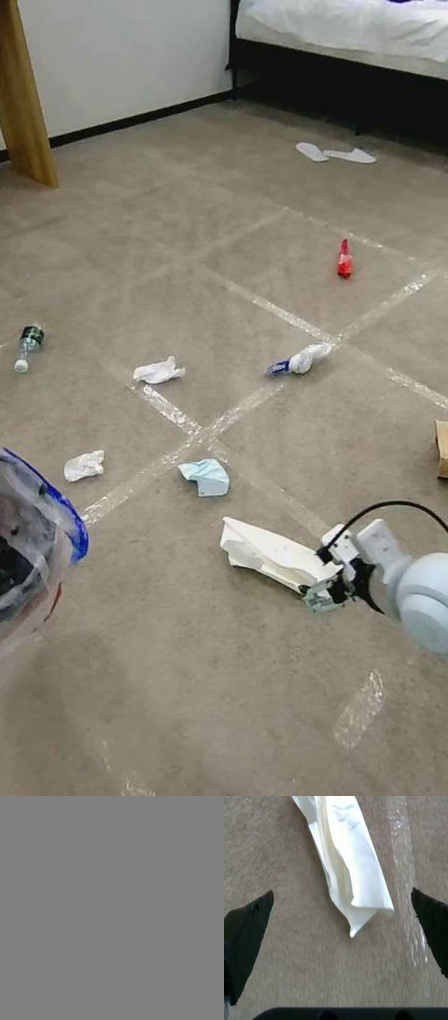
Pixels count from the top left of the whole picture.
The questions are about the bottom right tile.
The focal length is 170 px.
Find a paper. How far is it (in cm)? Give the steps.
Position in the image: (343, 852)
Opposite edges: (319, 856), (370, 836)
Size in the image = √((370 − 319)² + (856 − 836)²) = 55 px
True size ≈ 7.9 cm
Distance from the camera = focal length × true size ÷ size in the image = 170 × 7.9 ÷ 55 = 24.4 cm
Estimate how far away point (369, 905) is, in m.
0.244
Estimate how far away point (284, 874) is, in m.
0.268
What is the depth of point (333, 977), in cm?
26.3
